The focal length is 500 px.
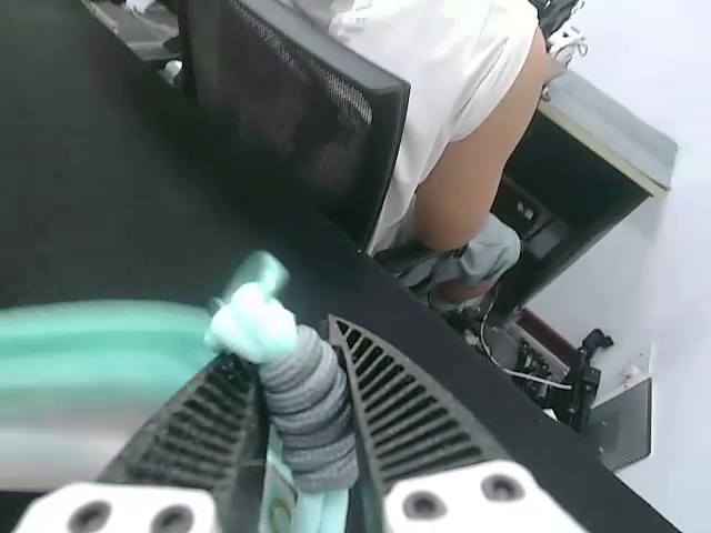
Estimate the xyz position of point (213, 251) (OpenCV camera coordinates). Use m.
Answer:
(-0.123, -0.013, 0.408)

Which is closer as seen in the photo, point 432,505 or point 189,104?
point 432,505

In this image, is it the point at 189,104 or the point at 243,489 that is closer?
the point at 243,489

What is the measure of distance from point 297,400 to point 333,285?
1.099ft

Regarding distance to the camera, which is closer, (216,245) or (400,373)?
(400,373)

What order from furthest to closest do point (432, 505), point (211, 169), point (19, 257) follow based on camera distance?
1. point (211, 169)
2. point (19, 257)
3. point (432, 505)

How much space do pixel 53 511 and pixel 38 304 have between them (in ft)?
0.957

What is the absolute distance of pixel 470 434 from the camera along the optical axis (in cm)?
9.3

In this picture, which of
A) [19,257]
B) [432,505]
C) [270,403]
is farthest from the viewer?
[19,257]

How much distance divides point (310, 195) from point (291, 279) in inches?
4.48

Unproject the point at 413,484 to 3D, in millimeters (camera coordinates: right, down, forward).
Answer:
(8, 35, 80)

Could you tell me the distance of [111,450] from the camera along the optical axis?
0.276 metres

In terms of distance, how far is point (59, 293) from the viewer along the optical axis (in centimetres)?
32.8

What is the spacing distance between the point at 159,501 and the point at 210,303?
1.010ft

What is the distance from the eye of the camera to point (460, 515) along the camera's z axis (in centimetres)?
7.4

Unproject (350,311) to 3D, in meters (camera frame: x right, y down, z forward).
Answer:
(-0.012, 0.038, 0.429)

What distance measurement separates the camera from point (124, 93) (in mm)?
482

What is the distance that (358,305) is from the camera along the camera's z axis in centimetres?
43.8

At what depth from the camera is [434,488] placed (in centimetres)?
7.8

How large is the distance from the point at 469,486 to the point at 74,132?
0.457m

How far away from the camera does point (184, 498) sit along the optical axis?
0.074 meters

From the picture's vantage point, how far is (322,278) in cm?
44.4

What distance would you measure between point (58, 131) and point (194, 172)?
0.363 feet
